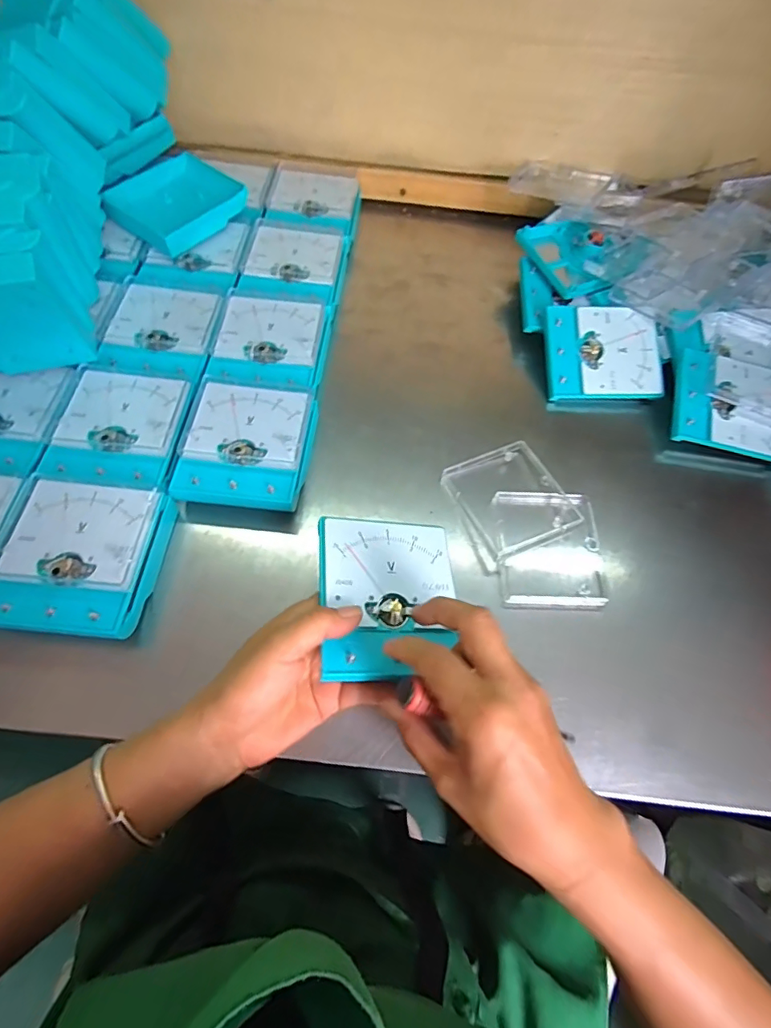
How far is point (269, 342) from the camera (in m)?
0.452
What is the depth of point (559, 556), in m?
0.392
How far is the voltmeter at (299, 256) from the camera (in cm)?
52.7
